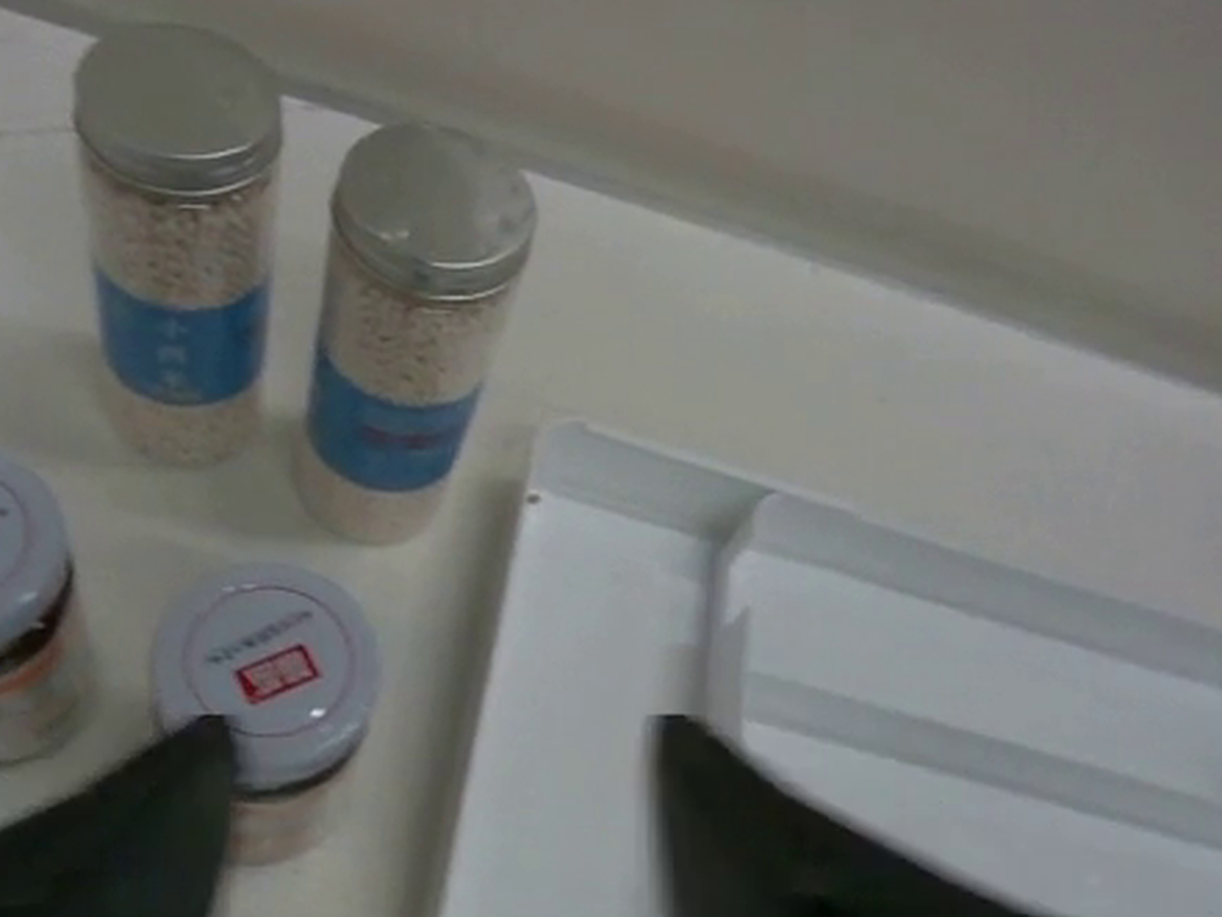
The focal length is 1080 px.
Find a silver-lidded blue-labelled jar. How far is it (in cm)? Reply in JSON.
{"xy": [178, 106], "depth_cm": 30.1}
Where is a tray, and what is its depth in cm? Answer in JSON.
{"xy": [677, 583], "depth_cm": 44.4}
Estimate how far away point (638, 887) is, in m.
0.381
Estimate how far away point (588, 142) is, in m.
0.564
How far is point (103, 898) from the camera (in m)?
0.102
